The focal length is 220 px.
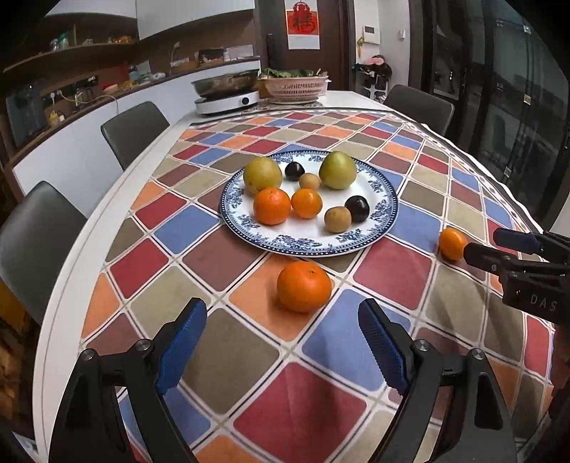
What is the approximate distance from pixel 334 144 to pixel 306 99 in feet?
1.371

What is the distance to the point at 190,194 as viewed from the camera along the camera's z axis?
0.980ft

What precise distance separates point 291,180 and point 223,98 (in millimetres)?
551

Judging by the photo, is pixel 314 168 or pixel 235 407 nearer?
pixel 235 407

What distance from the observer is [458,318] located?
0.141 m

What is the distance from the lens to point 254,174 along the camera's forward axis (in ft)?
0.801

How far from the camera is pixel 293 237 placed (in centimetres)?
21.1

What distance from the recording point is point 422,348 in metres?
0.066

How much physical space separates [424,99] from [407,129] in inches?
11.83

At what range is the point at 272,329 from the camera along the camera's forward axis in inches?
6.24

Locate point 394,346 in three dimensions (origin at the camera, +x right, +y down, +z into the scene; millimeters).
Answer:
(45, 41, 72)

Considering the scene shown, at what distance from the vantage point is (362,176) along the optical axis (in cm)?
28.3

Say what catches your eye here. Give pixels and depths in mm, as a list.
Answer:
- blue-and-white plate (383, 210): 228 mm
- pan (226, 93): 614 mm
- smaller loose orange (452, 243): 173 mm

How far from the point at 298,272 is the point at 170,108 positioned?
204.5 centimetres

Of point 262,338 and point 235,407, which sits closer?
point 235,407

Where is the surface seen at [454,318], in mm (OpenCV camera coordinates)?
(154, 68, 142)

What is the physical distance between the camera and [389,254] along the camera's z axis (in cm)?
19.9

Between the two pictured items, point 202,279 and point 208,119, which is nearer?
point 202,279
